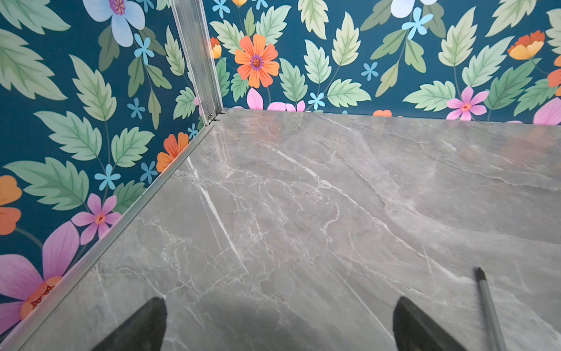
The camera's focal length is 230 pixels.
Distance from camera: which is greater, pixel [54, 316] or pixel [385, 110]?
pixel [385, 110]
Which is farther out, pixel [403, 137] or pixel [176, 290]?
pixel [403, 137]
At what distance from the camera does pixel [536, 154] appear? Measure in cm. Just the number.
30.6
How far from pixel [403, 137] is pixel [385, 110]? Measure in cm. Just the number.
9.0
